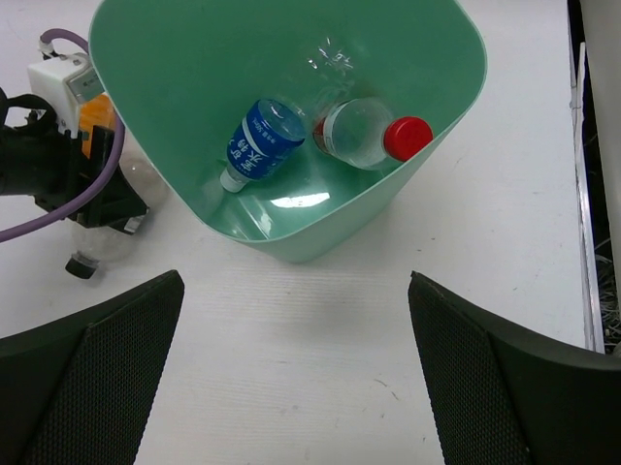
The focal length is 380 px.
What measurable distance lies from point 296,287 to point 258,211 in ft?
0.346

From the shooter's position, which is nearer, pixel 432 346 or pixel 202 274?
pixel 432 346

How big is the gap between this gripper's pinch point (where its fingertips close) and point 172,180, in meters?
0.130

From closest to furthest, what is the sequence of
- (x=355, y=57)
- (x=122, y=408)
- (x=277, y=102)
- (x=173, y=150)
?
(x=122, y=408), (x=173, y=150), (x=355, y=57), (x=277, y=102)

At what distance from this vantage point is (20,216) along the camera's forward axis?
50.0 centimetres

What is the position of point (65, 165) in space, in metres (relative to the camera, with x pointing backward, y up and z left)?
(-0.349, 0.068, 0.228)

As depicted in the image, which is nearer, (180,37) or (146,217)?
(180,37)

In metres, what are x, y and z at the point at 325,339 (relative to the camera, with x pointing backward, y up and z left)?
(-0.452, -0.120, -0.017)

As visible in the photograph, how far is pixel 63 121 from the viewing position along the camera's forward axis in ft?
1.117

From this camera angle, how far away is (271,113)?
0.379 meters

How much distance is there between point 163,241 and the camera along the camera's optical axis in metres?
0.483

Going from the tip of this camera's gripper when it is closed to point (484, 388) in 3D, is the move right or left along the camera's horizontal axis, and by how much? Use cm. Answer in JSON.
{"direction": "right", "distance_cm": 4.6}

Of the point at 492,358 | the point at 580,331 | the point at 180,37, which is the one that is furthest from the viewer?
the point at 580,331

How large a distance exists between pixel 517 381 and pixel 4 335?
23.45 inches

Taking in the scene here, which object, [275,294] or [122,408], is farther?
[275,294]

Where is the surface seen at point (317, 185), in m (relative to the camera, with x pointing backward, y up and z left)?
(-0.477, 0.066, -0.009)

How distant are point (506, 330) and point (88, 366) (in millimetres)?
98

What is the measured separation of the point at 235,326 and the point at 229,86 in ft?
0.891

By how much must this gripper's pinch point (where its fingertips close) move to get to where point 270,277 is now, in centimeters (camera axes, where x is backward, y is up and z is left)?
(-31.8, -3.2, 4.4)

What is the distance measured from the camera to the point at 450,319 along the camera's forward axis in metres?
0.106

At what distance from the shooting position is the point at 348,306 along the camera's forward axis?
45.7cm

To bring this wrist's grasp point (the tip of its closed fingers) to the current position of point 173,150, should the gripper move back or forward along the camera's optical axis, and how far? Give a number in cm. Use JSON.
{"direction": "forward", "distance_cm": 17.0}

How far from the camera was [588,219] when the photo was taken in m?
0.464

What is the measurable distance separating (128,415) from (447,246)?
0.419m

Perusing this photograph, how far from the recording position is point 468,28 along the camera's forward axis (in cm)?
22.9

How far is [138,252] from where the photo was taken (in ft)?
1.583

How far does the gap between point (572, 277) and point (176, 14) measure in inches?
19.38
